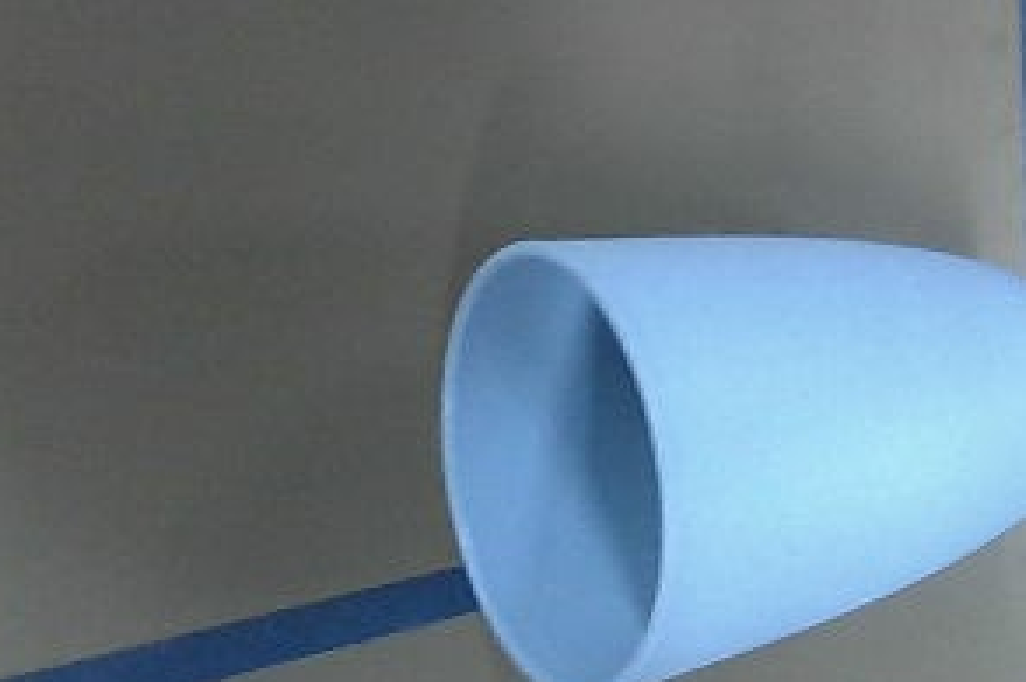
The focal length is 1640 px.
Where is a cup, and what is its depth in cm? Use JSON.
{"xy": [716, 442], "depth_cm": 25.5}
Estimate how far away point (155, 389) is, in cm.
28.3
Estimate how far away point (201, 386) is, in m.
0.287
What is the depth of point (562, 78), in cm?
31.5
